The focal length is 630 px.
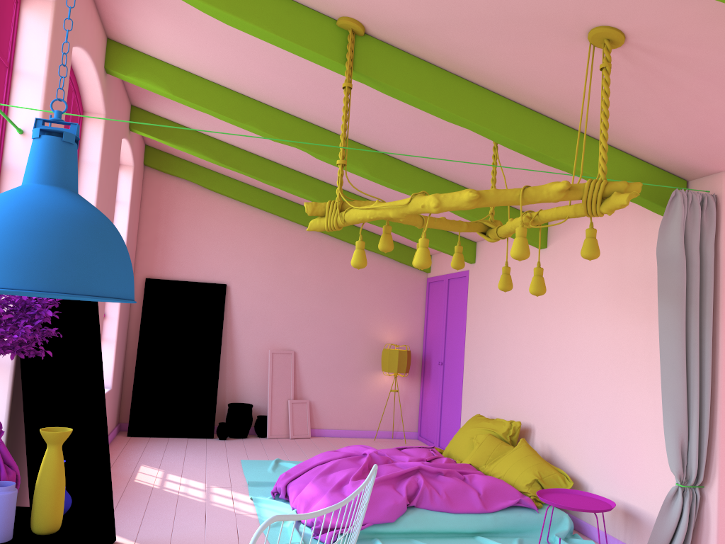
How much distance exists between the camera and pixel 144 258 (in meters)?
9.15

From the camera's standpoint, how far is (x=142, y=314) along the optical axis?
29.4 feet

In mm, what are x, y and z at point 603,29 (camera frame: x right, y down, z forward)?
(1265, -1310, 3294)

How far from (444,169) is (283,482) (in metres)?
3.37

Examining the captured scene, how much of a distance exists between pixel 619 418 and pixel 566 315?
121cm

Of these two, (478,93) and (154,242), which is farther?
(154,242)

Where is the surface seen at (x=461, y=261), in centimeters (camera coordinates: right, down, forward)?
(70, -13, 447)

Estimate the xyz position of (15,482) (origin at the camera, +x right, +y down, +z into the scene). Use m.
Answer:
(-1.36, 0.80, 2.47)

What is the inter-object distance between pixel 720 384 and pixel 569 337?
1.86m

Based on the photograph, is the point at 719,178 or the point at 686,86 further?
the point at 719,178

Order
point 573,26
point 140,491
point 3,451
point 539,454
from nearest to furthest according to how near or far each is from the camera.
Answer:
point 3,451
point 573,26
point 140,491
point 539,454

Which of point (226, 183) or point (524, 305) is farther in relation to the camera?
point (226, 183)

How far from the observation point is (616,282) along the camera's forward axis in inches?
213

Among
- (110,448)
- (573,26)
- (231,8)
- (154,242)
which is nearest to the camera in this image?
(573,26)

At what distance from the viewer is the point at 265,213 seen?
9606mm

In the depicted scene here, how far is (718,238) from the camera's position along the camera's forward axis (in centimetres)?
436

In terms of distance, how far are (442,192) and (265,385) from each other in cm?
457

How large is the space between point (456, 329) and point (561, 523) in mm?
3701

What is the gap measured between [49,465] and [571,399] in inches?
188

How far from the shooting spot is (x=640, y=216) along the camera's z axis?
519 centimetres

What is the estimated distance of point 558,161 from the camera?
14.5 ft

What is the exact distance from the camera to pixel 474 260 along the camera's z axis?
27.4 ft

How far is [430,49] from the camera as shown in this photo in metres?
4.08
